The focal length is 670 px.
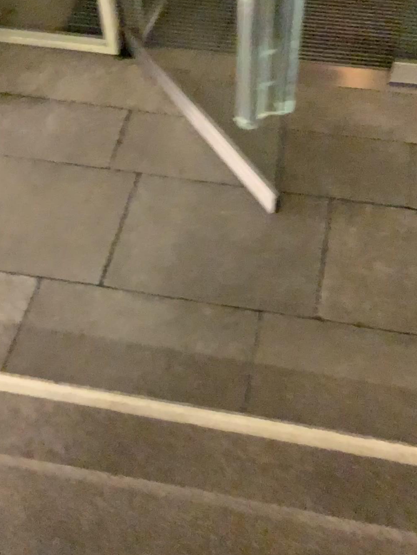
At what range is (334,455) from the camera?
186 centimetres

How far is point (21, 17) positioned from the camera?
11.0 feet

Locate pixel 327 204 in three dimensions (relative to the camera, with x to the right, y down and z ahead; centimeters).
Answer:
(46, -28, 258)

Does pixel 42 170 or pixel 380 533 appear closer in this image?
pixel 380 533

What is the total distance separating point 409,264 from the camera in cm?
241

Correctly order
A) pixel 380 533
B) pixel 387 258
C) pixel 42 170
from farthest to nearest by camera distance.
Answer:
pixel 42 170, pixel 387 258, pixel 380 533

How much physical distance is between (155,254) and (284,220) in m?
0.51

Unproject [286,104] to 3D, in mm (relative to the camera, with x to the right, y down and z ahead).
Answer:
(301, -662, 2541)

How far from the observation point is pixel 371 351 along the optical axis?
2202 millimetres

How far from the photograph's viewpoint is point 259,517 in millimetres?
1594

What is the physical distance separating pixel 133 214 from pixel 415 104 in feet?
4.37

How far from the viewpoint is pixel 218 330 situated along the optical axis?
2.27m

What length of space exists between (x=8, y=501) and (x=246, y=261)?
117 cm

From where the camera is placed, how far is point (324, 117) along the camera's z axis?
2853 millimetres

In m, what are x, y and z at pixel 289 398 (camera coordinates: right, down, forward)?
(0.26, 0.38, 2.11)

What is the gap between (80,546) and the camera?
5.12 ft

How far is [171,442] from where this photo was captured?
1.88 meters

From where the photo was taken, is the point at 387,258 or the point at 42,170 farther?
the point at 42,170

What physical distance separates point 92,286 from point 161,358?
39cm

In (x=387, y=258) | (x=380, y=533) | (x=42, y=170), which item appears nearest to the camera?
(x=380, y=533)

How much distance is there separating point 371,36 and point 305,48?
34 cm

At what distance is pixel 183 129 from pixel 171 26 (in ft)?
2.43
